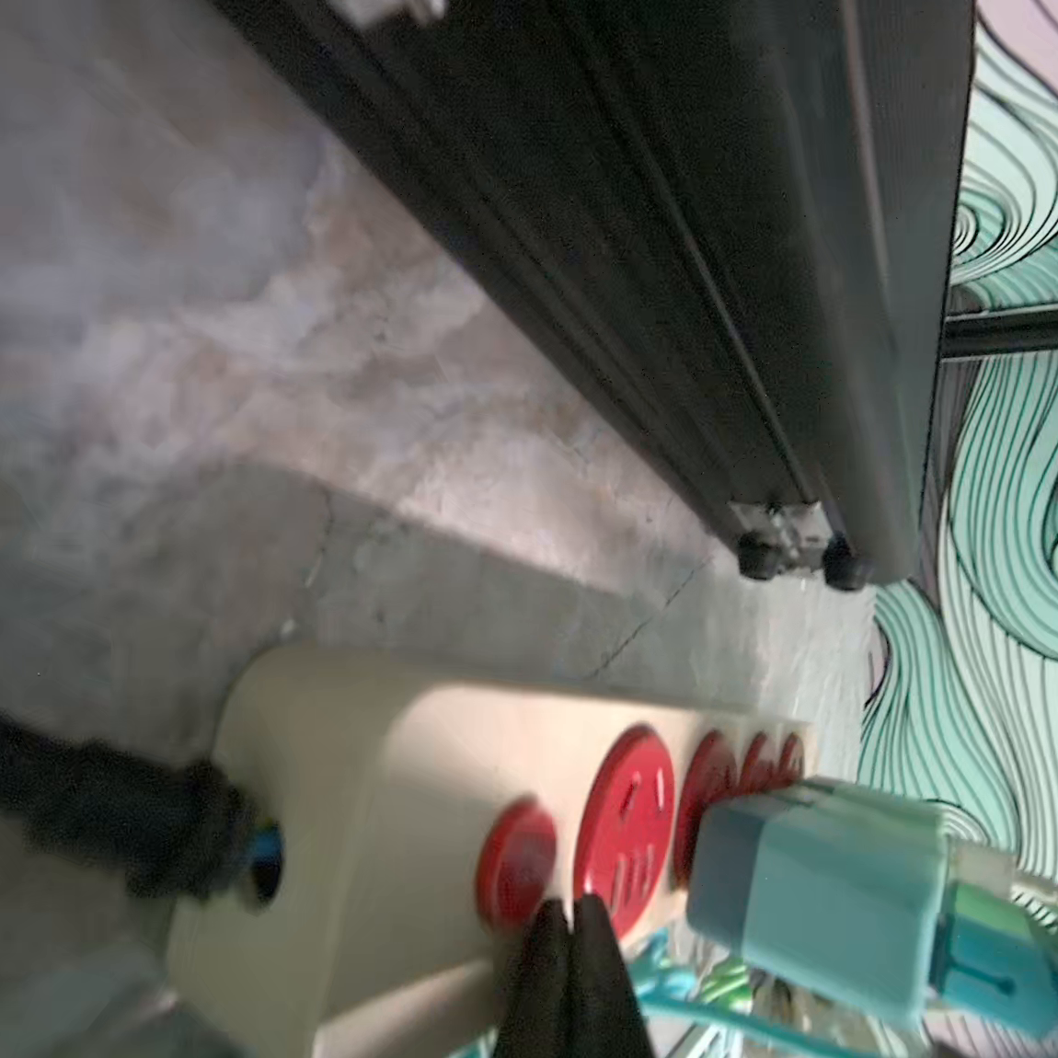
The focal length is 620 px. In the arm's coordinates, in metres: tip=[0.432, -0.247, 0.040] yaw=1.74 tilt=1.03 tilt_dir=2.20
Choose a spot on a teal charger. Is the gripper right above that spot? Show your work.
Teal charger: at (818, 880)
Spot straight below the gripper: (420, 849)
Error right in the image ≈ 0.049 m
Error up in the image ≈ -0.010 m
Image right, in the arm's axes = (cos(yaw), sin(yaw)) = (cos(1.74), sin(1.74)) = (-0.168, 0.986)
Image up, in the arm's axes = (-sin(yaw), cos(yaw)) = (-0.986, -0.168)
Move = error right × image right + error up × image up = 0.049 × (-0.168, 0.986) + (-0.010) × (-0.986, -0.168) = (0.002, 0.050) m
New position = tip + move = (0.432, -0.247) + (0.002, 0.050) = (0.434, -0.197) m
Distance to move = √(0.002² + 0.050²) = 0.050 m
Lined up (within 0.02 m)? 0.050 ≥ 0.02, so no
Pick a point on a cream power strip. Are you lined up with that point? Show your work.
Cream power strip: at (385, 784)
Spot straight below the gripper: (420, 849)
Error right in the image ≈ -0.032 m
Error up in the image ≈ 0.030 m
Image right, in the arm's axes = (cos(yaw), sin(yaw)) = (cos(1.74), sin(1.74)) = (-0.168, 0.986)
Image up, in the arm's axes = (-sin(yaw), cos(yaw)) = (-0.986, -0.168)
Move = error right × image right + error up × image up = -0.032 × (-0.168, 0.986) + 0.030 × (-0.986, -0.168) = (-0.024, -0.037) m
New position = tip + move = (0.432, -0.247) + (-0.024, -0.037) = (0.408, -0.284) m
Distance to move = √((-0.024)² + (-0.037)²) = 0.044 m
Lined up (within 0.02 m)? 0.044 ≥ 0.02, so no
